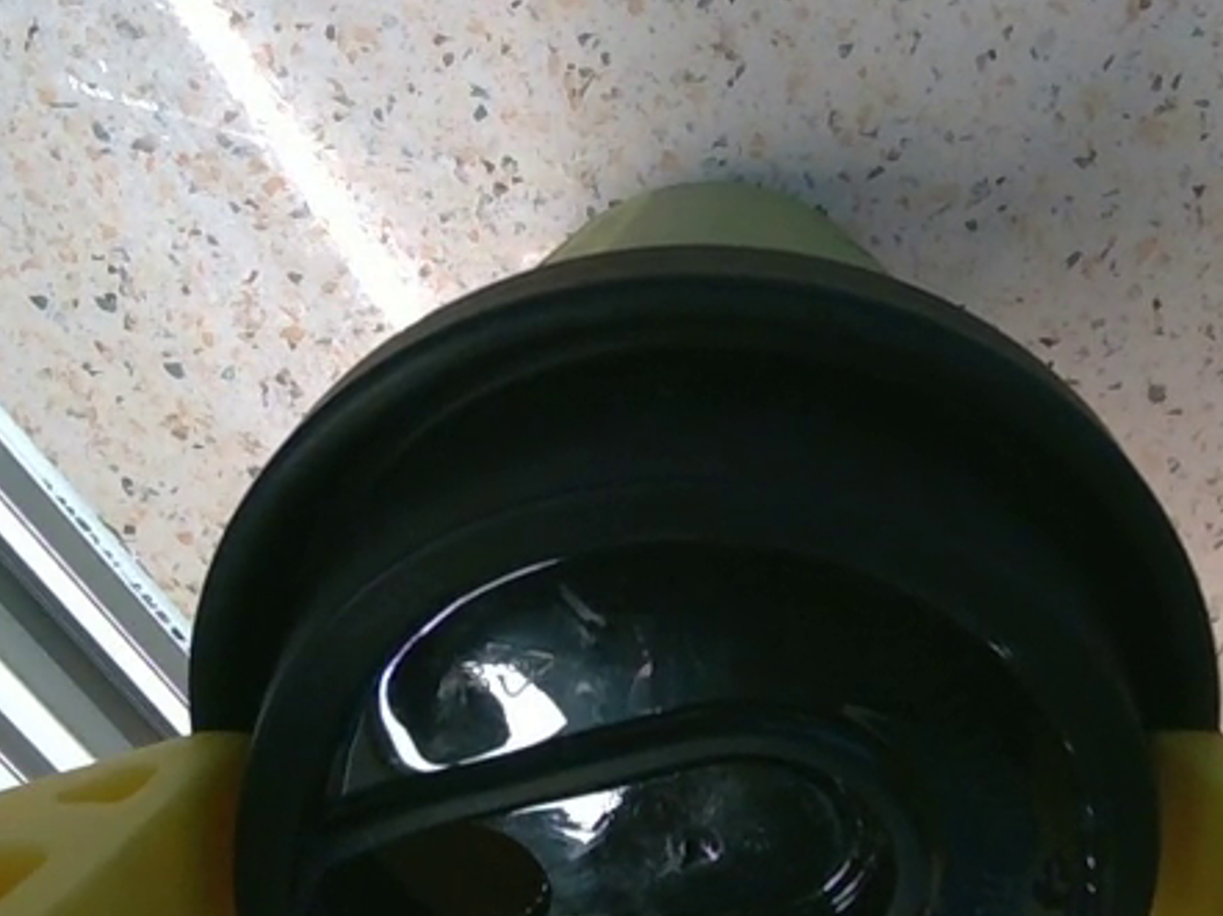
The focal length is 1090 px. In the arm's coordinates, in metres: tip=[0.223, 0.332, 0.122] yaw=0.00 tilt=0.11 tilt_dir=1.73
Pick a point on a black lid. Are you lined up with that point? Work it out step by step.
Black lid: pixel (679, 621)
Spot straight below the gripper: (698, 784)
Offset right in the image ≈ -0.001 m
Offset up in the image ≈ 0.021 m
Image right, in the arm's axes = (cos(yaw), sin(yaw)) = (cos(0.00), sin(0.00)) = (1.000, 0.000)
Image up, in the arm's axes = (-sin(yaw), cos(yaw)) = (0.000, 1.000)
Move = offset right * image right + offset up * image up = -0.001 * (1.000, 0.000) + 0.021 * (0.000, 1.000) = (-0.001, 0.021) m
New position = tip + move = (0.223, 0.332) + (-0.001, 0.021) = (0.222, 0.353) m
Distance to move = sqrt((-0.001)^2 + 0.021^2) = 0.021 m
Lined up (within 0.02 m)? 0.021 >= 0.02, so no
